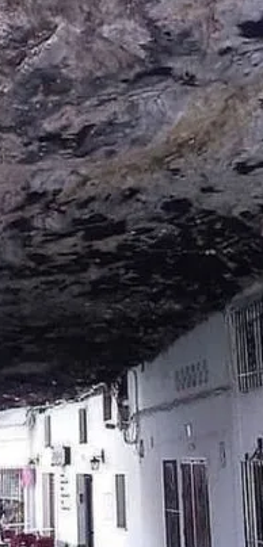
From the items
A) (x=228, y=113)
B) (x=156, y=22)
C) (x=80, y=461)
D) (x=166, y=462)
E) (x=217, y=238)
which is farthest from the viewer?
(x=80, y=461)

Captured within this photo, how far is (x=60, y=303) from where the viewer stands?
944 centimetres

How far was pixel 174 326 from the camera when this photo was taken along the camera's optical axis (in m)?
11.1

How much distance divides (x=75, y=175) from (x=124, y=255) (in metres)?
1.93

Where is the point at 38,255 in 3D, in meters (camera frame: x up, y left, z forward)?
(0.12, 0.63, 7.58)

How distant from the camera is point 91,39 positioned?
14.2 feet

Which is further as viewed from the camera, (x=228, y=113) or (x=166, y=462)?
(x=166, y=462)

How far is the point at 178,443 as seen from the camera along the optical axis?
12.2 meters

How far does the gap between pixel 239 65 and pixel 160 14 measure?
552 mm

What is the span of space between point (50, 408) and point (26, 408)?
4.34 ft

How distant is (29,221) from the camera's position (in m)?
6.68

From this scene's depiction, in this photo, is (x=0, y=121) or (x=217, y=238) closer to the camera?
(x=0, y=121)

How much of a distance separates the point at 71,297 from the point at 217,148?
12.7 feet

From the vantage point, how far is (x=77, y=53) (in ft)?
14.5

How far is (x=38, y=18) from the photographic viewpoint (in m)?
4.23

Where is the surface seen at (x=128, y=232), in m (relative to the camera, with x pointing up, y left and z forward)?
(0.26, 0.02, 7.03)

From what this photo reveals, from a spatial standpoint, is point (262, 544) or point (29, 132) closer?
point (29, 132)

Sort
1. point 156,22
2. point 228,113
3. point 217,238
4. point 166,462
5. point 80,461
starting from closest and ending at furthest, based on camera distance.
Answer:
point 156,22 → point 228,113 → point 217,238 → point 166,462 → point 80,461

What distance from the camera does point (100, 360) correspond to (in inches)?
528

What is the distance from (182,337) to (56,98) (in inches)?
275

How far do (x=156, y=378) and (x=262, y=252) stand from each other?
5931 mm

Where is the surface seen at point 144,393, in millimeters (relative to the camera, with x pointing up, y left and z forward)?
(-1492, -159, 14026)

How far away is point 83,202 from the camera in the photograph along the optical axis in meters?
6.32
